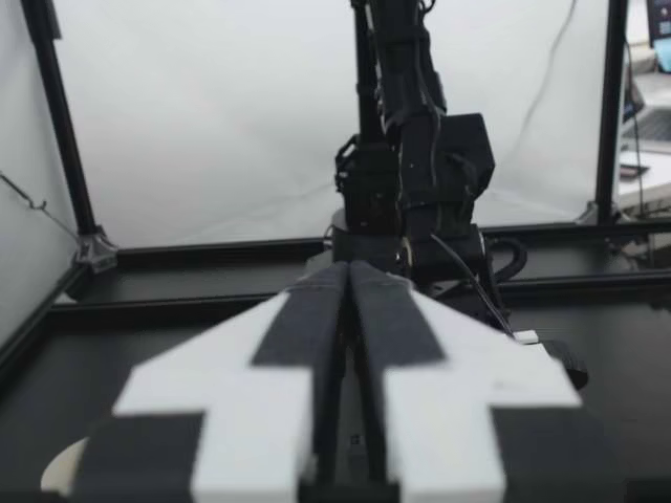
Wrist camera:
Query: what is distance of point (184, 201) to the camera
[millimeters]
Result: 886 millimeters
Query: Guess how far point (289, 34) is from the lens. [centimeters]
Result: 80.0 centimeters
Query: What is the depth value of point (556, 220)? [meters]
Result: 0.900 meters
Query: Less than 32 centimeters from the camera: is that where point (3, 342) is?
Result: no
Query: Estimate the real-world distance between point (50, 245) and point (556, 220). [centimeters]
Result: 64.3 centimeters
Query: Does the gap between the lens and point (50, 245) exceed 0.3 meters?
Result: yes
